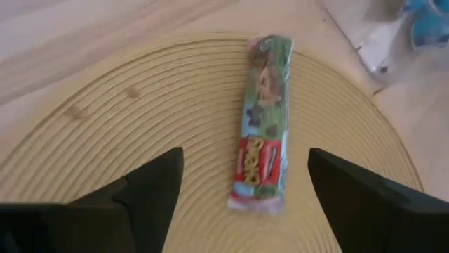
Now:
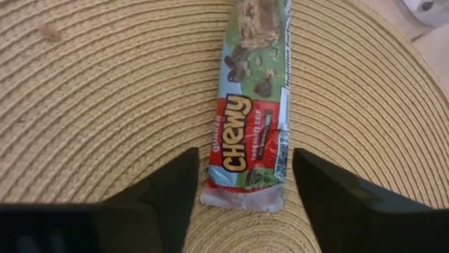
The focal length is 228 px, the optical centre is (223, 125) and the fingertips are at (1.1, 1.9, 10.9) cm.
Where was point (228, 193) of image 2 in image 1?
[246, 200]
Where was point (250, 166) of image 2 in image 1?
[263, 182]
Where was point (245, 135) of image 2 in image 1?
[259, 162]
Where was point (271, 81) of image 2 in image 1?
[277, 127]
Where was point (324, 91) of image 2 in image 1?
[311, 130]
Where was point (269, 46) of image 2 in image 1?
[275, 104]
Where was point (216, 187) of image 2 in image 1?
[238, 196]
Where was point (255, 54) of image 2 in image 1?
[266, 109]
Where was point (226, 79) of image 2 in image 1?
[247, 125]
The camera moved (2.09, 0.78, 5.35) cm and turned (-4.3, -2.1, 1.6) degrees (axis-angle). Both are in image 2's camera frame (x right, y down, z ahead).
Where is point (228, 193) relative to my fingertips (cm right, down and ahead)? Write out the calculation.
Same point in image 1: (246, 200)
Lens distortion: small
Corrected for the turn = (246, 200) rotated by (4.3, 2.1, -1.6) degrees = (256, 181)
Parallax in x = 256 - 228 = 28 px
Pixels from centre = 256 - 223 = 33 px
Depth = (focal length * move right - pixels from centre * move ahead) / parallax = (228 * 2.09 - 33 * 5.35) / 28 = (476.52 - 176.55) / 28 = 299.97 / 28 = 10.7 cm
Right of the camera = (x - centre x) * depth / focal length = (228 - 223) * 10.7 / 228 = 0.2 cm
Down from the camera = (y - centre y) * depth / focal length = (193 - 125) * 10.7 / 228 = 3.2 cm
From the fingertips = (right, down, depth) - fingertips = (0.2, 3.2, 10.7) - (1.1, 1.9, 10.9) = (-0.9, 1.3, -0.2) cm
Is that point where the fingertips would close? maybe
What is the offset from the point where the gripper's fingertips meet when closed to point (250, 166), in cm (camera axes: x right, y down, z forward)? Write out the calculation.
Same point in image 1: (263, 182)
Lens distortion: small
Corrected for the turn = (263, 182) rotated by (4.3, 2.1, -1.6) degrees = (272, 163)
Parallax in x = 272 - 250 = 22 px
Pixels from centre = 272 - 223 = 49 px
Depth = (focal length * move right - pixels from centre * move ahead) / parallax = (228 * 2.09 - 49 * 5.35) / 22 = (476.52 - 262.15) / 22 = 214.37 / 22 = 9.7 cm
Right of the camera = (x - centre x) * depth / focal length = (250 - 223) * 9.7 / 228 = 1.1 cm
Down from the camera = (y - centre y) * depth / focal length = (166 - 125) * 9.7 / 228 = 1.7 cm
From the fingertips = (right, down, depth) - fingertips = (1.1, 1.7, 9.7) - (1.1, 1.9, 10.9) = (0.0, -0.2, -1.2) cm
Is that point where the fingertips would close? yes
